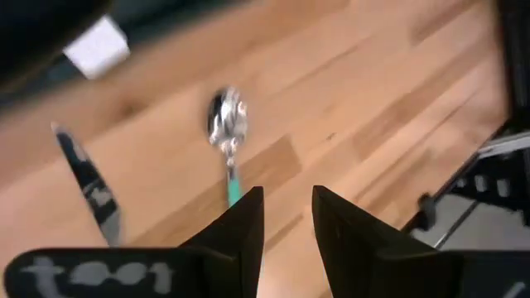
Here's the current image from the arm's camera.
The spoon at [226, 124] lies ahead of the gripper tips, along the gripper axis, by 14.6 centimetres.
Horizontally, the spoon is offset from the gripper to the left.
